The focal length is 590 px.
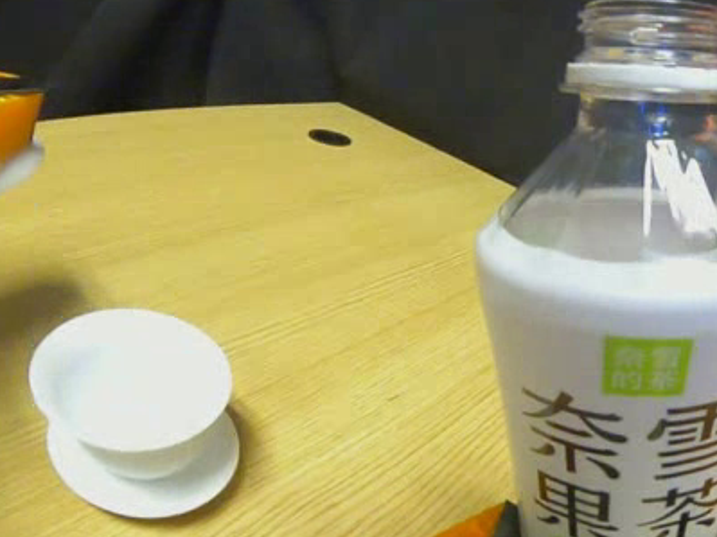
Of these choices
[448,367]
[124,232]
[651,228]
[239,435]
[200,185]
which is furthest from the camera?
[200,185]

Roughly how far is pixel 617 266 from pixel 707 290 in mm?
12

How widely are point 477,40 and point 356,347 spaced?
1.470 feet

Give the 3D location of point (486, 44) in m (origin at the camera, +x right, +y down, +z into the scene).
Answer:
(0.126, -0.287, 0.604)

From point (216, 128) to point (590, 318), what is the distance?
0.686 meters

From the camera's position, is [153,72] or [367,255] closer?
[367,255]

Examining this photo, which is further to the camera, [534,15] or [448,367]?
[534,15]

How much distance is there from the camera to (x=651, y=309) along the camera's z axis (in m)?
0.064

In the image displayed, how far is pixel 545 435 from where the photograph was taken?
0.276 feet

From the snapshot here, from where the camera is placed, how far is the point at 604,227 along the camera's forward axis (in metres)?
0.072

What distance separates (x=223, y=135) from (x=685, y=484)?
668 millimetres

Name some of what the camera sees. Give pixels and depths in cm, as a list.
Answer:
- table (322, 246): 46.4 cm
- bottle (640, 372): 6.7 cm

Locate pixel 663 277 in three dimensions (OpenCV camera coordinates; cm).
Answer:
(3.7, 0.1, 6.4)

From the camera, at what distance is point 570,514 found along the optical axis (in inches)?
3.46

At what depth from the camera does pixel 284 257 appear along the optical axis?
1.452 feet

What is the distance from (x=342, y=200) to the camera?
1.798 ft

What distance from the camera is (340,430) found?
0.958 ft

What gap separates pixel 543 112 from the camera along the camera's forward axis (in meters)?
0.570
